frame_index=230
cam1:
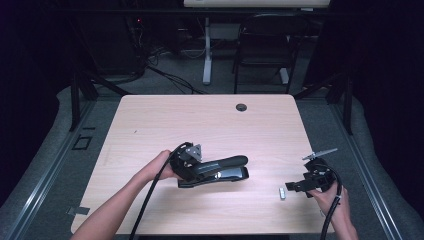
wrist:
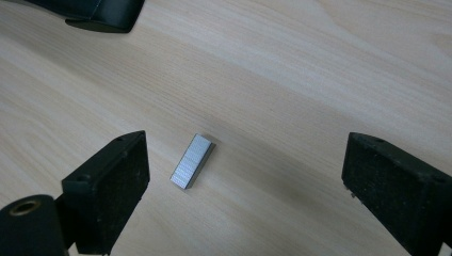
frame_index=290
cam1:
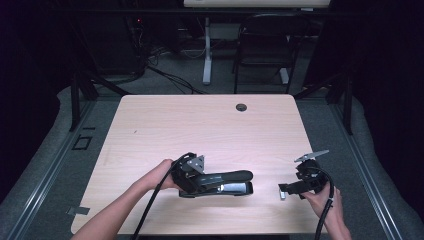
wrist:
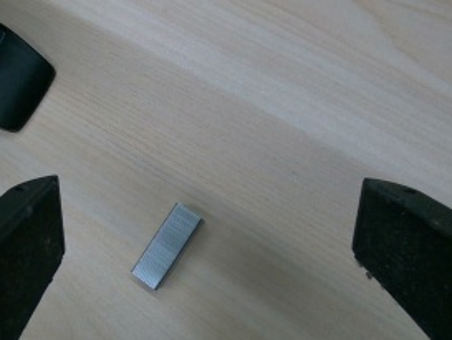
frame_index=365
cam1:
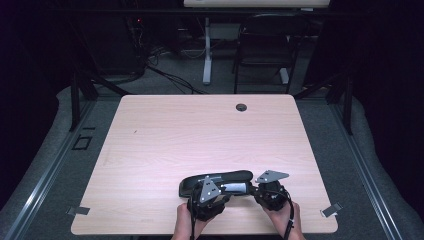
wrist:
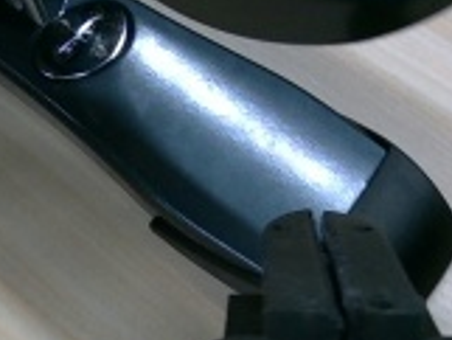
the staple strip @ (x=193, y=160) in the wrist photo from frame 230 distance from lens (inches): 5.7
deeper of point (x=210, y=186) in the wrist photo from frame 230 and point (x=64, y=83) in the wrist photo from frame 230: point (x=64, y=83) in the wrist photo from frame 230
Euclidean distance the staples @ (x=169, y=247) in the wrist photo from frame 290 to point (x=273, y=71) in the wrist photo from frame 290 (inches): 3.5
